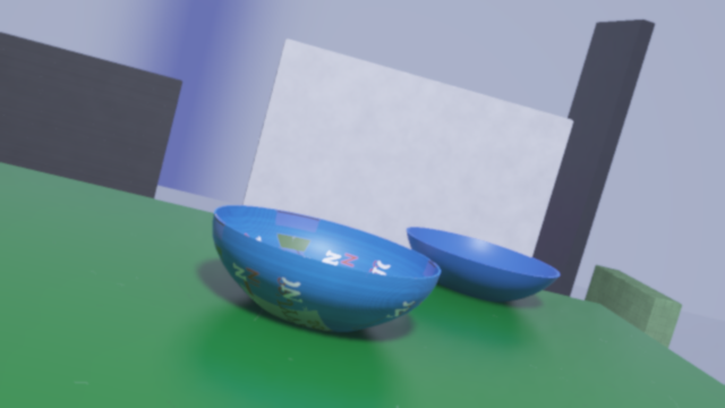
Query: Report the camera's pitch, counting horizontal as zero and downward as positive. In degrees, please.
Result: 7°
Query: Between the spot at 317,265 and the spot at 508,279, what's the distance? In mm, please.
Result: 340 mm
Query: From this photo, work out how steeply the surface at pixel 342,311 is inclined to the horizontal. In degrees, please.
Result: 49°
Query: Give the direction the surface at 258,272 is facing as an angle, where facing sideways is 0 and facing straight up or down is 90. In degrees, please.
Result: 28°
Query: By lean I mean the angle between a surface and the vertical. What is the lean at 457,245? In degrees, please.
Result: 33°
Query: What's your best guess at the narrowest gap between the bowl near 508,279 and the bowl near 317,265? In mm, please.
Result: 141 mm
